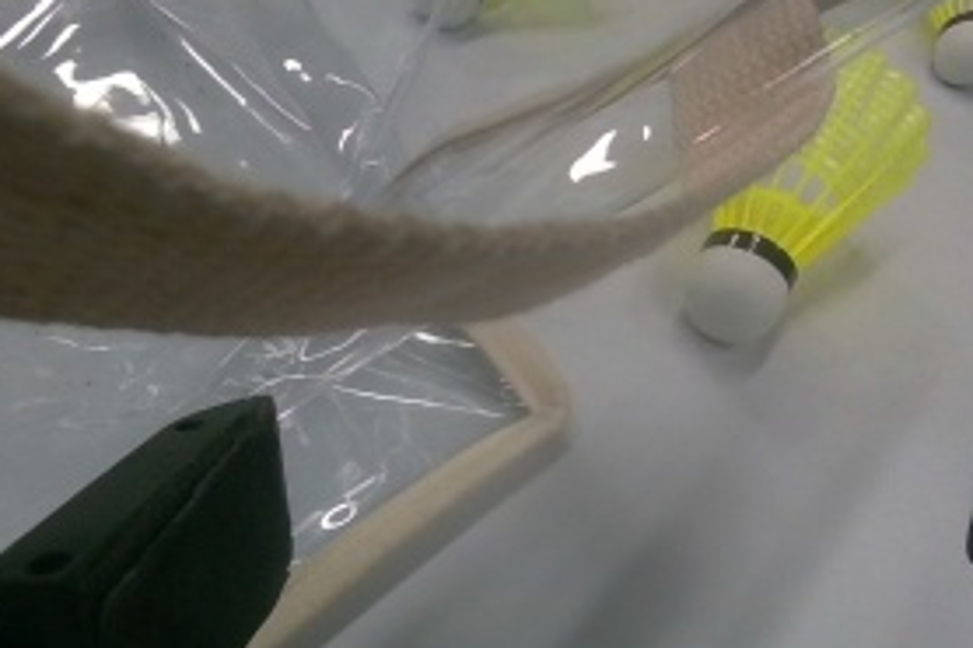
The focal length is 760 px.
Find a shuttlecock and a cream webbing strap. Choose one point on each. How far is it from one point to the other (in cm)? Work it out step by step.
Shuttlecock: pixel (785, 218), depth ~ 19.7 cm
Cream webbing strap: pixel (5, 211), depth ~ 3.7 cm
Difference in the image plane ~ 9.3 cm
Depth difference = 19.7 - 3.7 = 16.0 cm
Straight-line distance = sqrt(difference in the image plane**2 + depth difference**2) = sqrt(9.3**2 + 16.0**2) = 18.5 cm
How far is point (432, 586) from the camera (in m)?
0.152
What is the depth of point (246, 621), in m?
0.081
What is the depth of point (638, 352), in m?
0.201
